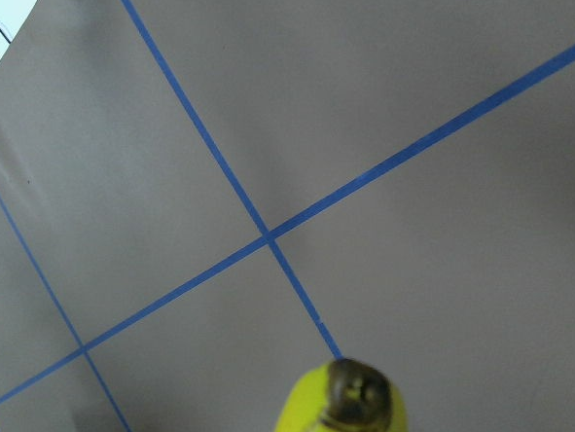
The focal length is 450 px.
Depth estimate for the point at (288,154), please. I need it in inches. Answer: 17.3 inches
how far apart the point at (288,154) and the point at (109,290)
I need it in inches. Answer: 13.7 inches
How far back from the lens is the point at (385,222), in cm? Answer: 41.2 centimetres
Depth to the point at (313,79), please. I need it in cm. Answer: 40.9 centimetres
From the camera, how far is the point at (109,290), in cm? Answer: 62.1 centimetres
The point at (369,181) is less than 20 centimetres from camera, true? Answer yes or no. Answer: No
